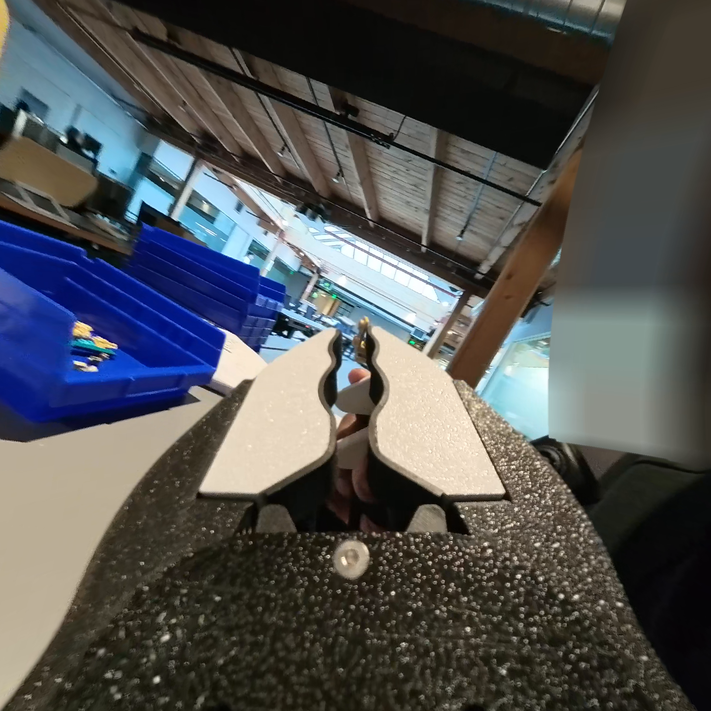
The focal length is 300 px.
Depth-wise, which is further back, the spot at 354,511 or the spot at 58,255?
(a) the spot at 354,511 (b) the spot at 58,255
(b) the spot at 58,255
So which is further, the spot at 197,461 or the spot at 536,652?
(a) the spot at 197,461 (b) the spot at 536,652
(a) the spot at 197,461
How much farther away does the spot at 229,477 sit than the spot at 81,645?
0.9 inches
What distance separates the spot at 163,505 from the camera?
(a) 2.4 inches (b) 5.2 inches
(a) 2.4 inches
